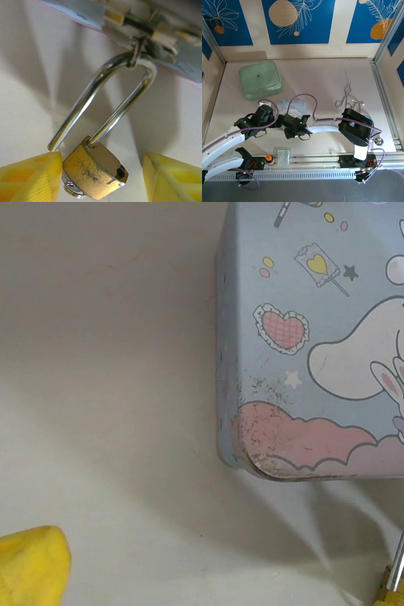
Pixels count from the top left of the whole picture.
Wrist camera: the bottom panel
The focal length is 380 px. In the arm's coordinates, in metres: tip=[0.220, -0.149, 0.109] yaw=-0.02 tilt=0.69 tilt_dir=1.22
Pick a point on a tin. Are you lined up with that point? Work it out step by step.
Tin: at (380, 315)
Where the gripper would land if lowered vertically: (208, 511)
Offset right in the picture ≈ 0.052 m
Offset up in the picture ≈ 0.073 m
Picture right, in the arm's axes = (cos(yaw), sin(yaw)) = (cos(-0.02), sin(-0.02)) = (1.000, -0.020)
Picture up, in the arm's axes = (-sin(yaw), cos(yaw)) = (0.020, 1.000)
Move = offset right × picture right + offset up × picture up = 0.052 × (1.000, -0.020) + 0.073 × (0.020, 1.000) = (0.053, 0.072) m
Target = tip + move = (0.220, -0.149) + (0.053, 0.072) = (0.273, -0.077) m
Length of the move = √(0.053² + 0.072²) = 0.089 m
Lined up (within 0.02 m)? 0.089 ≥ 0.02, so no
